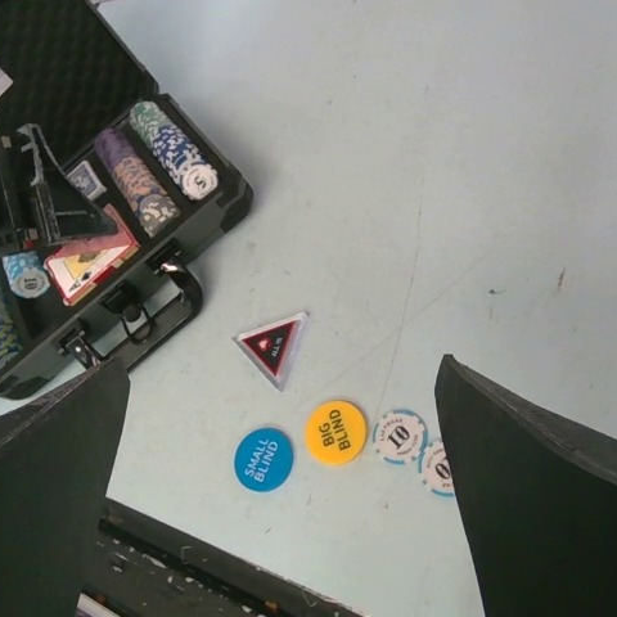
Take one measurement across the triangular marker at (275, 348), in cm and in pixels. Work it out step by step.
Physical size ~ 6.0 cm
Opposite edges: (256, 366), (306, 320)
Apparent size = sqrt((306 - 256)**2 + (366 - 320)**2) = 68 px
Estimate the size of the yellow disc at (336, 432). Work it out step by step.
Physical size ~ 4.9 cm
Opposite edges: (336, 401), (336, 464)
Apparent size = 464 - 401 = 63 px
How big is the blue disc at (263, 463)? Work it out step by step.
Physical size ~ 4.9 cm
Opposite edges: (263, 428), (263, 491)
Apparent size = 491 - 428 = 63 px
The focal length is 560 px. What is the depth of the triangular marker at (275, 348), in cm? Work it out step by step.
Depth = focal length * physical size / apparent size = 560 * 6.0 / 68 = 49.4 cm
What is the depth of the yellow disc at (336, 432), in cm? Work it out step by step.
Depth = focal length * physical size / apparent size = 560 * 4.9 / 63 = 43.6 cm
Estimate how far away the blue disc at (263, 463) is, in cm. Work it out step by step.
Depth = focal length * physical size / apparent size = 560 * 4.9 / 63 = 43.6 cm
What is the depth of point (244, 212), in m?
0.563
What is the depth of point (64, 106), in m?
0.659
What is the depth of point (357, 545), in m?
0.391
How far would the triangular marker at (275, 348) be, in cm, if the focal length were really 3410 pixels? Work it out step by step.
Depth = focal length * physical size / apparent size = 3410 * 6.0 / 68 = 300.9 cm
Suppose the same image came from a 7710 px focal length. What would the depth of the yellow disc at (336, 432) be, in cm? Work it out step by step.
Depth = focal length * physical size / apparent size = 7710 * 4.9 / 63 = 599.7 cm
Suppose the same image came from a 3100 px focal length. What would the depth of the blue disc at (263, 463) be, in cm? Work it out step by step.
Depth = focal length * physical size / apparent size = 3100 * 4.9 / 63 = 241.1 cm
